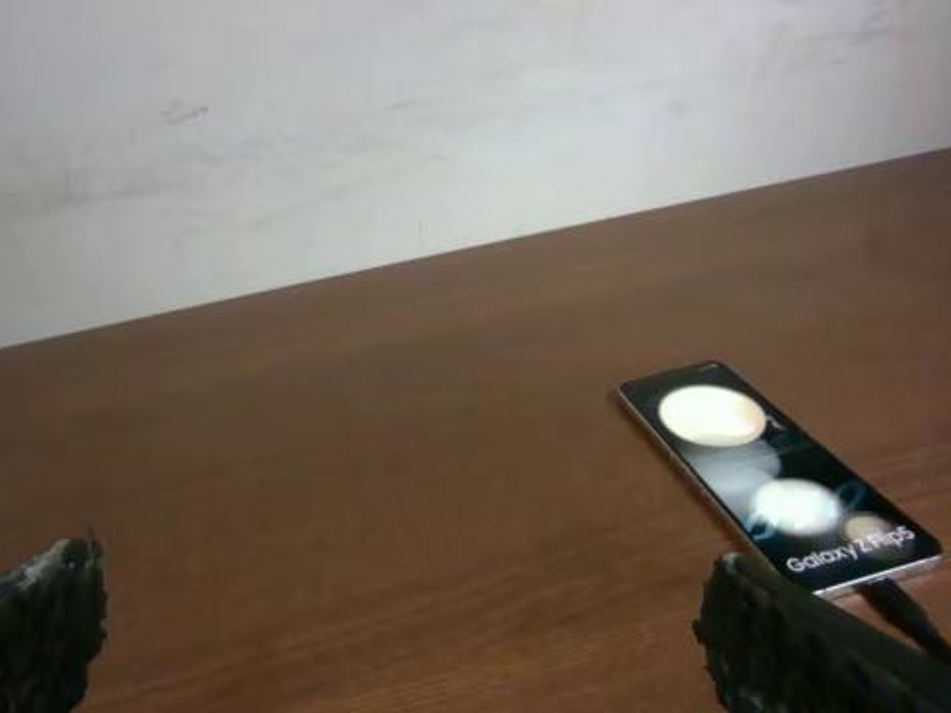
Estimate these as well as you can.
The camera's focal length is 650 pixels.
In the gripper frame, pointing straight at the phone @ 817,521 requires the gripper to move down.
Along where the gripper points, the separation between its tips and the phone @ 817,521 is 0.16 meters.
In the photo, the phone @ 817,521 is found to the right of the gripper.
